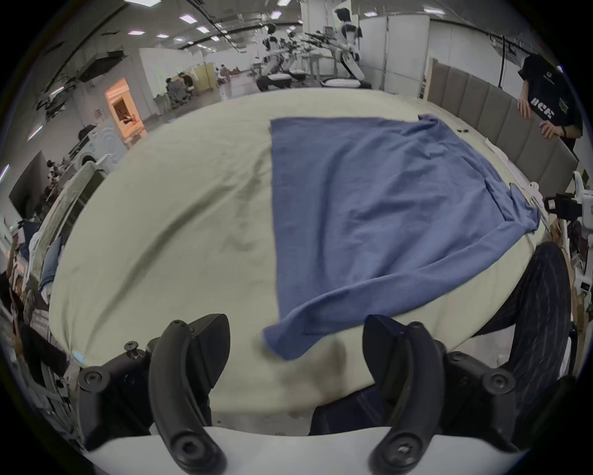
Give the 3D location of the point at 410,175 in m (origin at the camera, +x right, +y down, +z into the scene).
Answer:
(0.179, -0.099, 0.227)

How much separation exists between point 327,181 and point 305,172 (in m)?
0.04

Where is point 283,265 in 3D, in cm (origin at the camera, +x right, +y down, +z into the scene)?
(-1.3, 2.6, 16.5)

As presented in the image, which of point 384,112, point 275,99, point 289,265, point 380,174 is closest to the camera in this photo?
point 289,265

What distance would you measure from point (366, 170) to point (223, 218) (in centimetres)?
21.1

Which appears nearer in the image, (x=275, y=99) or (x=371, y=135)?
(x=371, y=135)

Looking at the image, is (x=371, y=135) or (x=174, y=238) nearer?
(x=174, y=238)

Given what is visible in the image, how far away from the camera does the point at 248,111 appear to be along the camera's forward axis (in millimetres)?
465

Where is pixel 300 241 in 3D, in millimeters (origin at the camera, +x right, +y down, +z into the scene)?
(4, 3, 176)

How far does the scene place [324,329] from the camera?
13.5cm

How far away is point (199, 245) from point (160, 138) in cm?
68.4

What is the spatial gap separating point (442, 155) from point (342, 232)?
32.5 centimetres

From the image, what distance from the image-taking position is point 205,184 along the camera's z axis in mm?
233

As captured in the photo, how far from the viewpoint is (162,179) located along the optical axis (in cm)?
26.8

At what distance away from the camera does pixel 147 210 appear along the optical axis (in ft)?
0.72

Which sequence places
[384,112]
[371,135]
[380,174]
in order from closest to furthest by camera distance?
[380,174]
[371,135]
[384,112]

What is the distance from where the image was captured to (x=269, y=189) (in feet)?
0.71

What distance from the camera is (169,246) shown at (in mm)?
174

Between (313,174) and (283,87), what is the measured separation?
3809 millimetres

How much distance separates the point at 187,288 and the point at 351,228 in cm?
18.6

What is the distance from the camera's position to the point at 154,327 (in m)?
0.13

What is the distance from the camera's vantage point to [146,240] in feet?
0.60

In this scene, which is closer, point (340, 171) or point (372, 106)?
point (340, 171)
